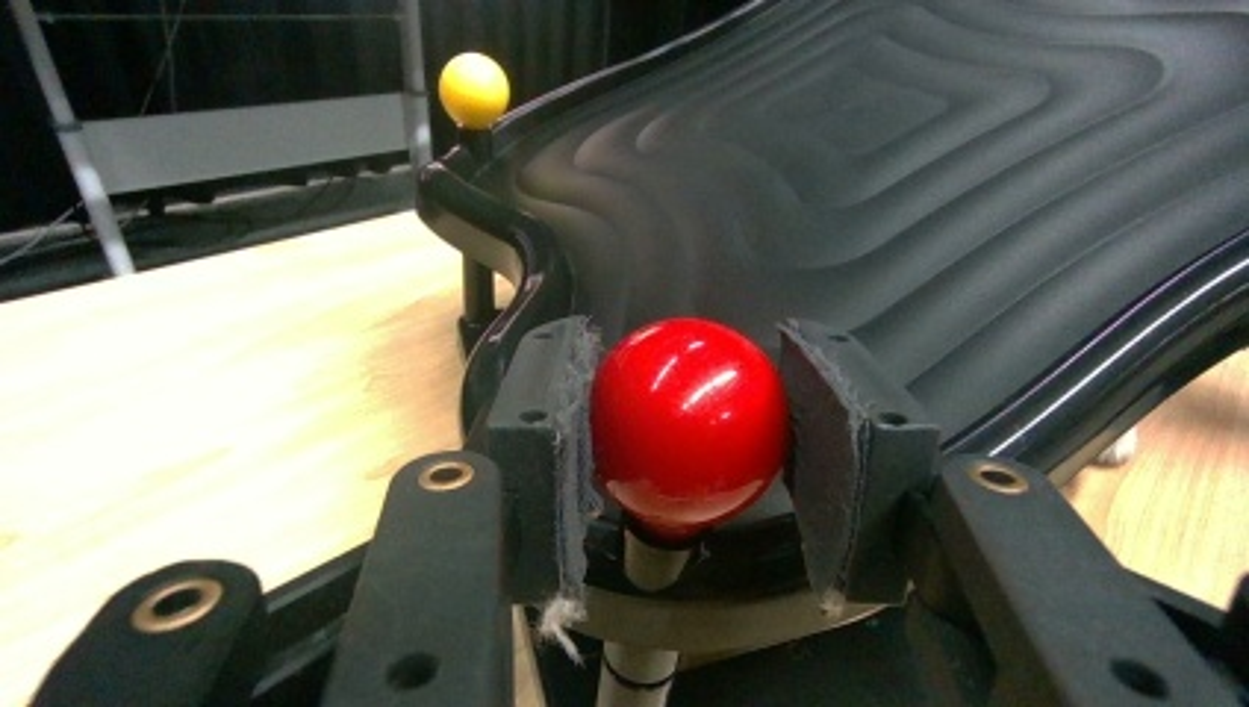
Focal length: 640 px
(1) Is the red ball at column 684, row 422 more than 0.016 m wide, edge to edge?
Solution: Yep
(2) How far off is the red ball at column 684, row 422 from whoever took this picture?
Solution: Roughly 87 mm.
